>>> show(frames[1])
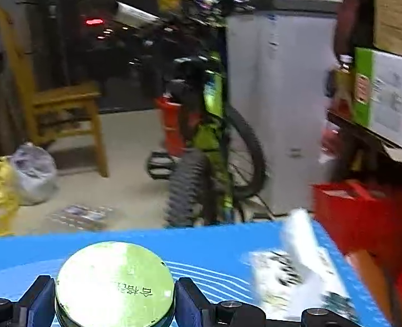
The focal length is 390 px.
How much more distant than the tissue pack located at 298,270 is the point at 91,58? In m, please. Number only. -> 2.65
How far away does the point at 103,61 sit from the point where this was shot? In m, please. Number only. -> 3.04
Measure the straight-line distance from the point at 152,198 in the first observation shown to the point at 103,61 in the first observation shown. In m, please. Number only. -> 1.71
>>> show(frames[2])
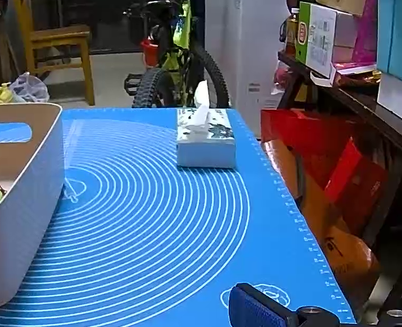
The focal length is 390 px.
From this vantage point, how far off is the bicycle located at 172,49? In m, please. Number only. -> 1.26
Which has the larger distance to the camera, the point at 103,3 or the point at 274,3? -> point at 103,3
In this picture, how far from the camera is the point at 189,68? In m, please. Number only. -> 1.34
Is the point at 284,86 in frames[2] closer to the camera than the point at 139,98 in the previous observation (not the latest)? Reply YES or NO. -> YES
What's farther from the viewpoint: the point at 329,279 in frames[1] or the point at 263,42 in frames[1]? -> point at 263,42 in frames[1]
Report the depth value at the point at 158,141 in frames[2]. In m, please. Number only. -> 0.71
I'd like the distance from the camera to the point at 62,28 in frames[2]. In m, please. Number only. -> 2.23
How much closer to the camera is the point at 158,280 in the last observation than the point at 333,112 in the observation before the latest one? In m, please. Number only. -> 0.85
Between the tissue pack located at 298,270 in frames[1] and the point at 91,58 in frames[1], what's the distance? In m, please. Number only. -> 2.97
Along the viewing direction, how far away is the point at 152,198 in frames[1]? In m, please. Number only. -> 1.75
